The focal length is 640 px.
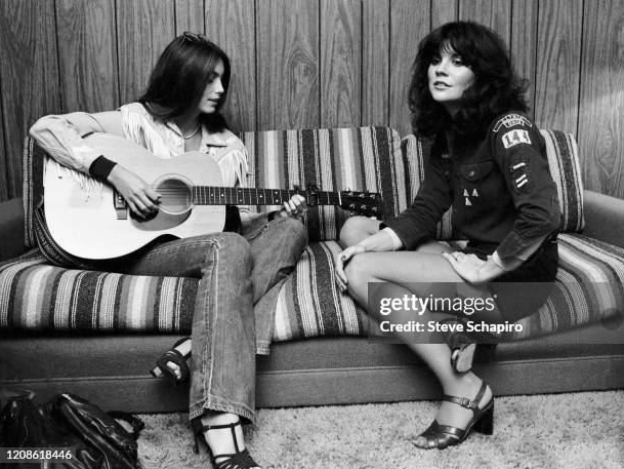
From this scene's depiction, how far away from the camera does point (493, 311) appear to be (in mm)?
1631

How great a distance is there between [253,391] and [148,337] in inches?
13.6

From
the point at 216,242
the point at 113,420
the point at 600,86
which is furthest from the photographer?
the point at 600,86

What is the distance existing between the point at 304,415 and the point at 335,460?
8.9 inches

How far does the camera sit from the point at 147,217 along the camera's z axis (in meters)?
1.83

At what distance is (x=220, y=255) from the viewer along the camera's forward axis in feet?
5.47

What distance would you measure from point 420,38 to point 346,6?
0.32 m

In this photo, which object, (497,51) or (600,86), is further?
(600,86)

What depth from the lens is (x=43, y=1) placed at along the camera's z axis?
7.84 feet

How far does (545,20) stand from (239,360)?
6.32 feet

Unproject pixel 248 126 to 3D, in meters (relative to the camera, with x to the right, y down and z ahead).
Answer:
(-0.25, -0.43, 2.57)

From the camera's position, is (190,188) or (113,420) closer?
(113,420)

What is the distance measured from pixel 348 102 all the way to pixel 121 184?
1.10m

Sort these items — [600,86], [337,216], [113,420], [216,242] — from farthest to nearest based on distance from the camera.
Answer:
[600,86] > [337,216] > [216,242] > [113,420]

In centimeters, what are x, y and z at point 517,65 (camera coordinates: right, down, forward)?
(84, -69, 261)

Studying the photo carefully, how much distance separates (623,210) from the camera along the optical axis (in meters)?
2.15

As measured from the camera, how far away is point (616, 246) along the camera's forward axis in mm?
2120

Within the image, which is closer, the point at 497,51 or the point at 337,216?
the point at 497,51

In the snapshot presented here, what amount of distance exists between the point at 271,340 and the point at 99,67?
1.38 m

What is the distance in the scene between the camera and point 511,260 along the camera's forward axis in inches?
60.7

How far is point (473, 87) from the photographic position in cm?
172

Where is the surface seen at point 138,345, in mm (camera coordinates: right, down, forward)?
(-460, 294, 1708)

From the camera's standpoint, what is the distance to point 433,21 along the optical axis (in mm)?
2543
